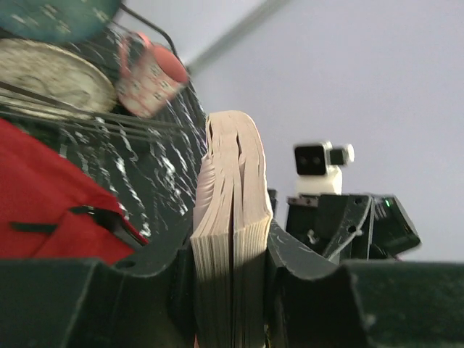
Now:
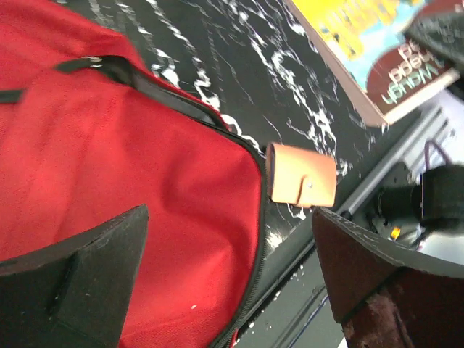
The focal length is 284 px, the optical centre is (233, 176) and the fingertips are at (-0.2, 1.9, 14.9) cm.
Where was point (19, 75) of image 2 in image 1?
[51, 213]
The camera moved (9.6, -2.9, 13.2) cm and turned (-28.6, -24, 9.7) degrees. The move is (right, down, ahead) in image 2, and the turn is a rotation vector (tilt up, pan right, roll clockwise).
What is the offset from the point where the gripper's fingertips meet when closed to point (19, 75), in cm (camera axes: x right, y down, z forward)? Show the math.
Same point in image 1: (51, 213)
Lens distortion: small
Corrected for the turn = (51, 213) rotated by (28.6, 24, -9.7) degrees = (183, 88)
Parallax in x = 183 - 19 = 164 px
Pixels from centre = 183 - 233 = -50 px
Depth = (focal length · move right - pixels from centre · move ahead) / parallax = (284 · 9.6 - (-50) · 13.2) / 164 = (2726.4 - (-660)) / 164 = 3386.4 / 164 = 20.6 cm
Right of the camera ≈ -15.7 cm
Down from the camera ≈ -7.5 cm
From the fingertips = (right, down, depth) - fingertips = (-15.7, -7.5, 20.6) - (-0.2, 1.9, 14.9) = (-15.5, -9.4, 5.7) cm
Is that point where the fingertips would close? no
